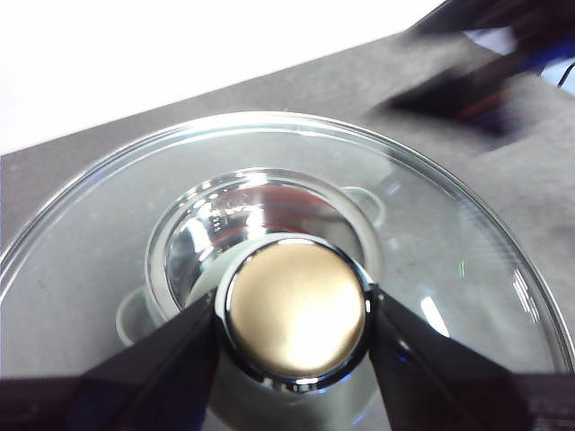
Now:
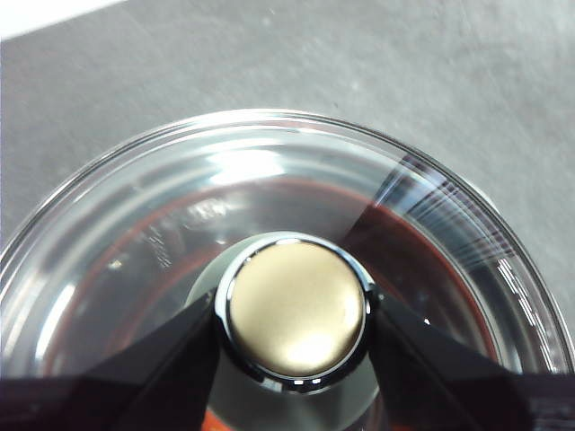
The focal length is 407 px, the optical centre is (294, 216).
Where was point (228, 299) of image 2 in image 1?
moved
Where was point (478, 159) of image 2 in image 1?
[415, 199]
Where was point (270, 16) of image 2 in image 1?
[291, 111]
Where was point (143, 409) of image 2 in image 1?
on the gripper
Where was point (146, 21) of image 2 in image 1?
[214, 113]
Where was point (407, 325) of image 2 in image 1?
on the gripper
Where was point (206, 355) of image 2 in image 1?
on the gripper
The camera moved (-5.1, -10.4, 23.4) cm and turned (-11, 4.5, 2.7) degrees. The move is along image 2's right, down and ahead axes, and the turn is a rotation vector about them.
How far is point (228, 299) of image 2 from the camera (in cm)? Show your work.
In image 1: it moved, so can't triangulate
Depth by eye ≈ 11.2 cm
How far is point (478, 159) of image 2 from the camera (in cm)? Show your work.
In image 1: (415, 199)
Lens distortion: small
With the camera's turn undone = (415, 199) rotated by (11, -4.5, -2.7) degrees = (381, 115)
Disparity in x = 381 - 478 = -97 px
Pixels from centre = 381 - 294 = 87 px
Depth = (focal length * move right - pixels from centre * move ahead) / disparity = (407 * (-5.1) - 87 * 23.4) / (-97) = (-2075.7 - 2035.8) / (-97) = -4111.5 / (-97) = 42.4 cm
